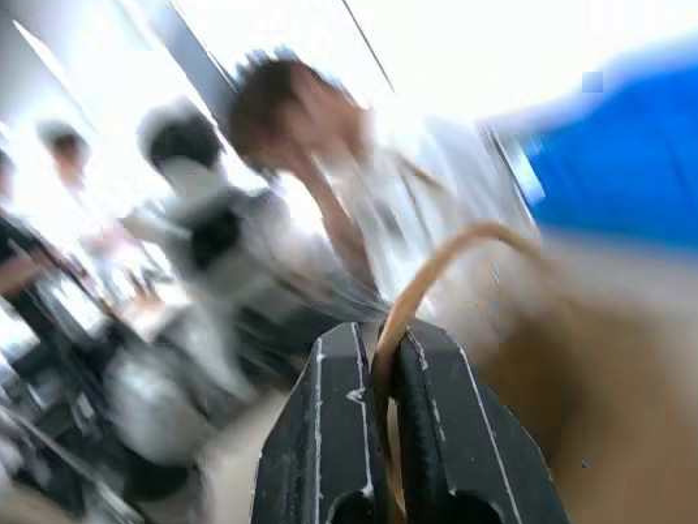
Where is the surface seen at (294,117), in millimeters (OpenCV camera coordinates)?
(-94, -249, 895)

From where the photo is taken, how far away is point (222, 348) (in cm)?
23.4

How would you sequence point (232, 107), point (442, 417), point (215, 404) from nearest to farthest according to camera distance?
point (442, 417)
point (215, 404)
point (232, 107)

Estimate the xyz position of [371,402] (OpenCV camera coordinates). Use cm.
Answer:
(0.3, 1.9, 7.0)

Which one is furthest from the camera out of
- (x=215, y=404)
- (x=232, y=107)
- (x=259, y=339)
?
(x=232, y=107)

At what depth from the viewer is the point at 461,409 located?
0.068 meters

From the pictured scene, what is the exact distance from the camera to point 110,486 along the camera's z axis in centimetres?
34.0

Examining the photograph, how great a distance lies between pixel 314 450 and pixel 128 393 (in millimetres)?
301

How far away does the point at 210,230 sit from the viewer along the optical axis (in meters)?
0.231

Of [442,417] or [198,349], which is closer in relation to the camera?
[442,417]

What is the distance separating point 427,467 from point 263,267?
177 millimetres

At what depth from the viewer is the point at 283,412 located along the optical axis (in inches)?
2.90

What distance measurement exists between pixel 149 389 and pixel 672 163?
0.490 metres

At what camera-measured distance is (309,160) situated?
907 mm

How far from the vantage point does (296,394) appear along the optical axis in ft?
0.248

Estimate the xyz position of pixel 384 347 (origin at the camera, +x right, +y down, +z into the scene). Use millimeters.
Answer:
(6, 14, 84)

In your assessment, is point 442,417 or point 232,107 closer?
point 442,417

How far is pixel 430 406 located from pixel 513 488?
0.014 metres

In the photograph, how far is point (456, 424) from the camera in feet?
0.214

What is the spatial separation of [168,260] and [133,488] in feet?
0.646

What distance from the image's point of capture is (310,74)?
2.979 ft

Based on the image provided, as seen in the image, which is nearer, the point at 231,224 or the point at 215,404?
the point at 231,224

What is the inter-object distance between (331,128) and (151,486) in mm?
699
